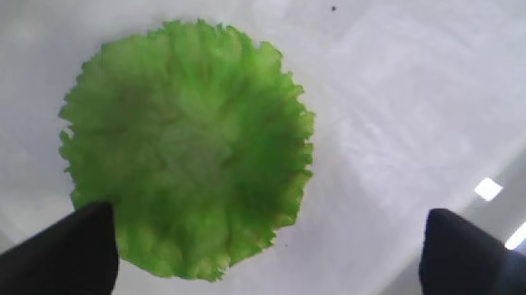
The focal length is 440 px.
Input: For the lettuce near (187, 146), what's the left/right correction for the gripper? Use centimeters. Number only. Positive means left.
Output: 3.9
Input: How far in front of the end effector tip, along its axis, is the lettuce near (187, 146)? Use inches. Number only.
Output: 3.2
